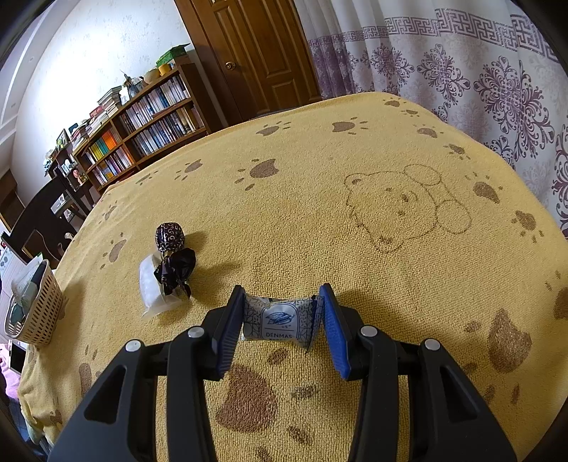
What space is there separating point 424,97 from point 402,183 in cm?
44.6

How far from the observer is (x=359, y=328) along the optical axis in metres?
0.077

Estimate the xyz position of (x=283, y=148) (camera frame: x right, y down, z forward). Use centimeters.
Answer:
(0.2, -12.0, 29.0)

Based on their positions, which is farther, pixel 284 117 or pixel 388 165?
pixel 284 117

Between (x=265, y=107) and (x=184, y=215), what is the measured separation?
1.545 meters

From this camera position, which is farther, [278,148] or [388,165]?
[278,148]

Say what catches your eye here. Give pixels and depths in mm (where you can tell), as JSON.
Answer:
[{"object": "dark foil candy", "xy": [170, 248]}, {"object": "yellow cloth", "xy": [319, 213], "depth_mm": 183}]

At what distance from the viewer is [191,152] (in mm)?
414

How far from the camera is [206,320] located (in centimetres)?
8.5

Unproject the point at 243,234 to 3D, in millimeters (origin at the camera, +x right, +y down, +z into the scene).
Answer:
(-35, 0, 194)

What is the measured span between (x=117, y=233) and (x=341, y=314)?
0.364 meters

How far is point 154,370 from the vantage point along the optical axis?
0.060m

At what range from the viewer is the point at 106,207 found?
15.30 inches

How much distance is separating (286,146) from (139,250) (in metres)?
0.241

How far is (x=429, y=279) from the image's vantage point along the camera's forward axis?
0.114 meters

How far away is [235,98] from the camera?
1.421m

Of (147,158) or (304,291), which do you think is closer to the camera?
(304,291)

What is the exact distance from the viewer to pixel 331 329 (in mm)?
88
